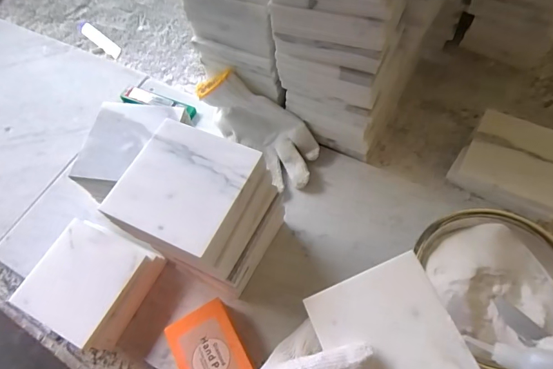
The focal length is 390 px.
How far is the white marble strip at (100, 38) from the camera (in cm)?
65.5
